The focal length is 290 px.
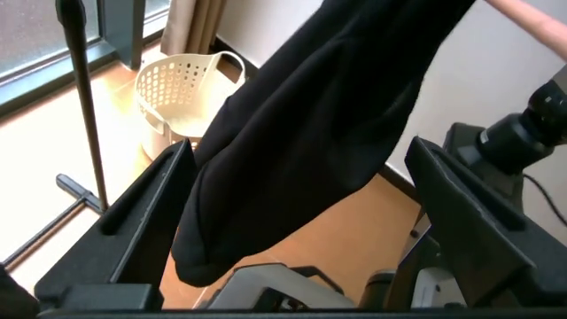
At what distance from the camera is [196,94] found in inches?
49.69

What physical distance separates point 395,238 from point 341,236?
1.077 ft

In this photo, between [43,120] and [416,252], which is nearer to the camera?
[416,252]

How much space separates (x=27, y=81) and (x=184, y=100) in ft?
1.847

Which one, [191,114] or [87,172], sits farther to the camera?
[191,114]

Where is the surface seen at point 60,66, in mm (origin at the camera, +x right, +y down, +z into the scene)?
(-892, -377, 1143)

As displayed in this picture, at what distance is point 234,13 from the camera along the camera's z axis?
1.419 m

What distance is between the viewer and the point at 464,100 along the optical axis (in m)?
1.202

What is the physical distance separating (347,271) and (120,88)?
1305mm

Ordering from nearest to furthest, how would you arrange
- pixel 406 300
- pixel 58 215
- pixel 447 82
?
pixel 406 300, pixel 58 215, pixel 447 82

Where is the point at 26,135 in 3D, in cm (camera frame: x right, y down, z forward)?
(-92.7, -9.2, 102.7)

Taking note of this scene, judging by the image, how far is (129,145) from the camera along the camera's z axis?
116.8 centimetres

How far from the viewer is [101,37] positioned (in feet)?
4.082

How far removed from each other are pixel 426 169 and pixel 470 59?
1234 mm

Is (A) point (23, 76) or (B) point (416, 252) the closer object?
(B) point (416, 252)

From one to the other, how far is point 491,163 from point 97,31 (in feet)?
4.833

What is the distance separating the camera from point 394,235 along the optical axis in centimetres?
147.9

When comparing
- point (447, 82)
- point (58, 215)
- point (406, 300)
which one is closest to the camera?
point (406, 300)

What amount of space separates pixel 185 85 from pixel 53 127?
517 mm

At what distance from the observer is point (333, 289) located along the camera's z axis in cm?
98.1

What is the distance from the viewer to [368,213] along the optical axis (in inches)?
58.46

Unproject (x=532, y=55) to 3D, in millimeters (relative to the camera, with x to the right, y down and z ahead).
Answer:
(883, -371, 1003)

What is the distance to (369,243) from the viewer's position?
4.566 ft
